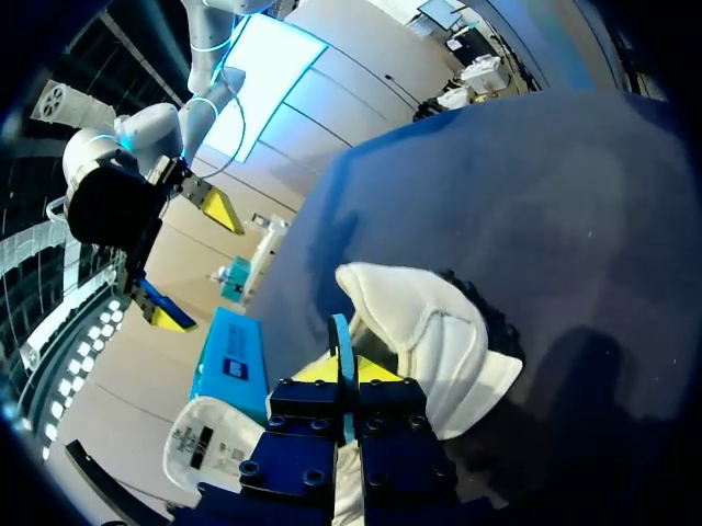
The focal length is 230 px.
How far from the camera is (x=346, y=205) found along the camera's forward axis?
50.0 cm

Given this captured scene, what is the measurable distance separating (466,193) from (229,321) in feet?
2.00

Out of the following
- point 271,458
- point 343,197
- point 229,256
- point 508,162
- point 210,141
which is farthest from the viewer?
point 229,256

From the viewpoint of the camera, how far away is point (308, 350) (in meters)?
0.35

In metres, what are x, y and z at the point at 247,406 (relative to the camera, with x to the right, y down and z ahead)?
(-0.179, 0.243, 0.327)

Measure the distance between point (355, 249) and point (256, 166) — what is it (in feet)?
5.87

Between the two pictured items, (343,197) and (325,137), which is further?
(325,137)

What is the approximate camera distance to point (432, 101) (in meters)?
1.74

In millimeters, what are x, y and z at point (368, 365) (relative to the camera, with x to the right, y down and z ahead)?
(9, 45, 101)

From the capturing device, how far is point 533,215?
0.479 ft

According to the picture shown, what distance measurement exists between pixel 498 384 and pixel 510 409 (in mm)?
28

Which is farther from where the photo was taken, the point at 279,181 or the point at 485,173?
the point at 279,181

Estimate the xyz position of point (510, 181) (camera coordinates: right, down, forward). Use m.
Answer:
(0.159, -0.086, 0.177)

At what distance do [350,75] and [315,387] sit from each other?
2.40m

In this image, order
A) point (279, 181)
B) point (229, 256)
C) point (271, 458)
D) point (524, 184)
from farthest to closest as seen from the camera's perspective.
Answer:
point (229, 256) > point (279, 181) > point (524, 184) > point (271, 458)

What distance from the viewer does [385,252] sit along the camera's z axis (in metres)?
0.30

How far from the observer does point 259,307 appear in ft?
2.44

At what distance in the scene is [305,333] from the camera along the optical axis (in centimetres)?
38.1

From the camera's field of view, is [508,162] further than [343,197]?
No

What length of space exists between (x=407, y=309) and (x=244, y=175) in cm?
206.1

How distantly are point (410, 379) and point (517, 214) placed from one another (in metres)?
0.17

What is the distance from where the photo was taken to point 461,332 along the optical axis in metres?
0.09

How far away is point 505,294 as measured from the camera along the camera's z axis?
0.482ft
